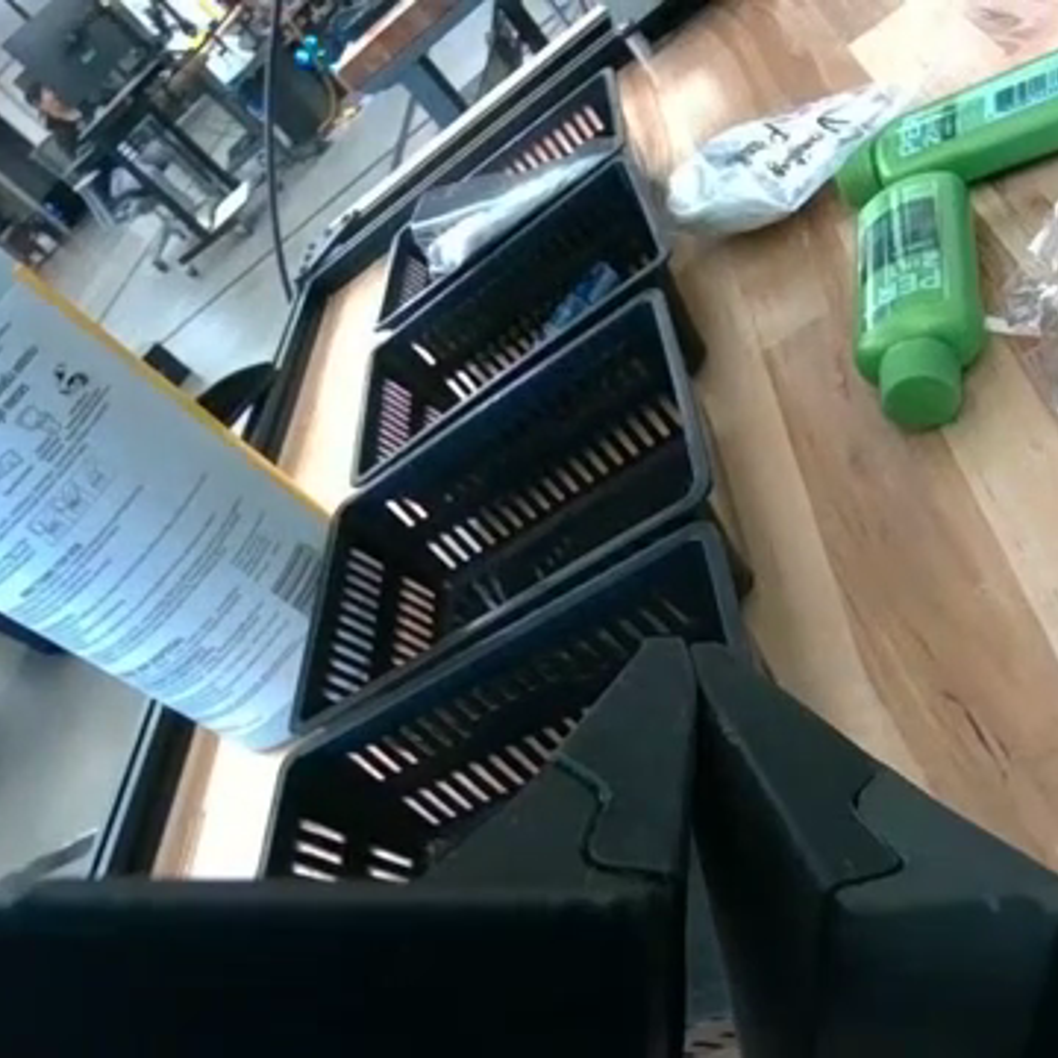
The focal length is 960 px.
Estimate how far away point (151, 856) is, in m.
0.405
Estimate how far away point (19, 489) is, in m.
0.312
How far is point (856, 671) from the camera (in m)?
0.247
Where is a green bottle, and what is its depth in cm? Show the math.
Position in the image: (1053, 104)
Endpoints: (970, 89), (1003, 168)
Span in the image = sqrt((1003 - 970)**2 + (168 - 89)**2) = 86 px
Real span ~ 3.0 cm
Distance = focal length * real span / span in the image = 960 * 3.0 / 86 = 33.5 cm
